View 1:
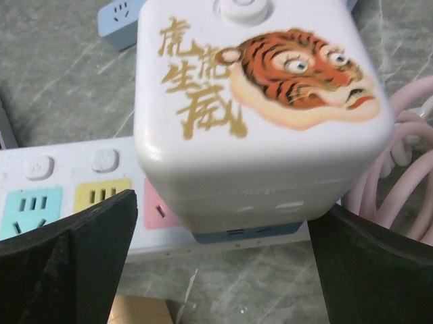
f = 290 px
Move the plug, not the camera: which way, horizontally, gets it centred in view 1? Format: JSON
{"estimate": "right"}
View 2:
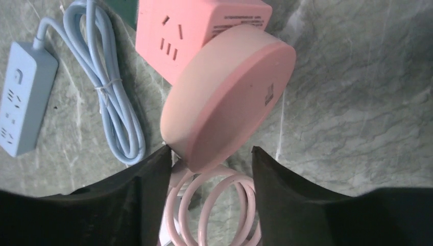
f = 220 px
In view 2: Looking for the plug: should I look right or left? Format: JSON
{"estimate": "left"}
